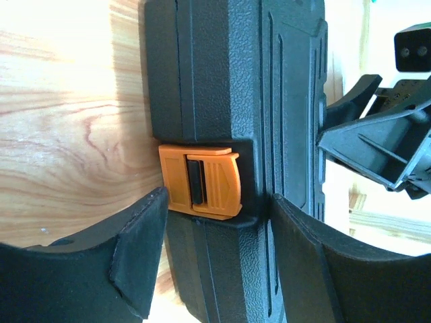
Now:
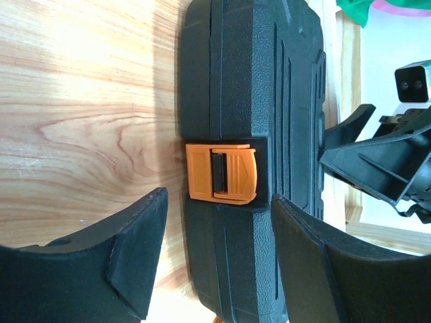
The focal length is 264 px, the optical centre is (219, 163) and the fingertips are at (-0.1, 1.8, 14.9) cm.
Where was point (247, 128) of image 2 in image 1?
[226, 130]
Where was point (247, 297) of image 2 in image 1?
[236, 317]
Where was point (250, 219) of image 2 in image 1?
[235, 236]
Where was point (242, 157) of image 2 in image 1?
[221, 165]
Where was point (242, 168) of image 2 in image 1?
[222, 178]
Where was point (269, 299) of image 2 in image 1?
[261, 319]
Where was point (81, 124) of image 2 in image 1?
[36, 117]
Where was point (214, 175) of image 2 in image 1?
[191, 185]
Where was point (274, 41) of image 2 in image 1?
[258, 15]
